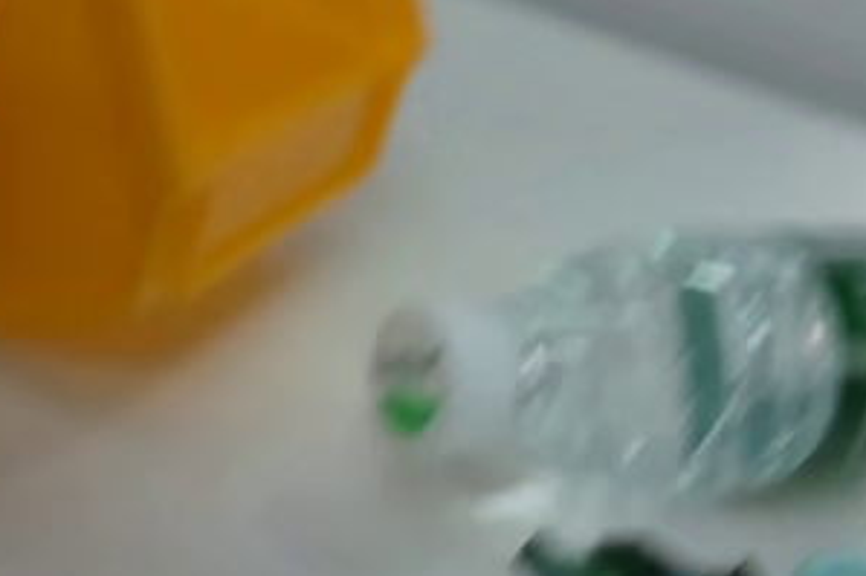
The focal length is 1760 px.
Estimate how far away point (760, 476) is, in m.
0.400
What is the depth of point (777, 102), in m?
0.729
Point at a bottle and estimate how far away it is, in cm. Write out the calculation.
Location: (711, 366)
Edge pixels: (708, 235), (708, 496)
Apparent size = 496 − 235 = 261 px
Physical size ≈ 6.0 cm
Distance = focal length × physical size ÷ apparent size = 1760 × 6.0 ÷ 261 = 40.5 cm
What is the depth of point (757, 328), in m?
0.388
